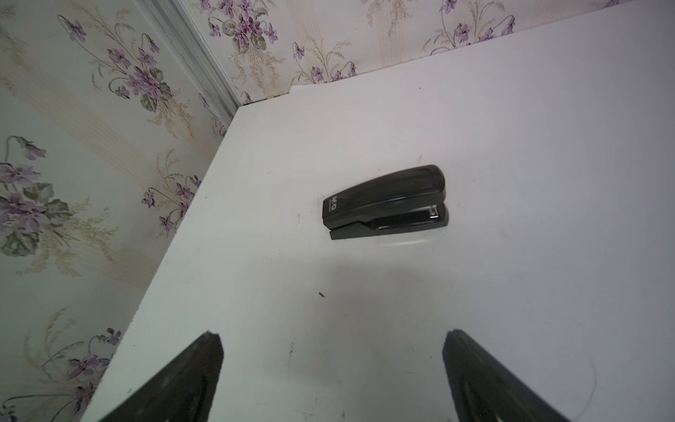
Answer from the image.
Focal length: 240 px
Prompt: Tell me if the black stapler would slide into a 1 inch opening without touching the sides.
A. Yes
B. No
Response: B

Prompt: Give an estimate of the overall length of the black stapler.
A. 2.5 inches
B. 10.0 inches
C. 6.3 inches
D. 3.9 inches
Response: D

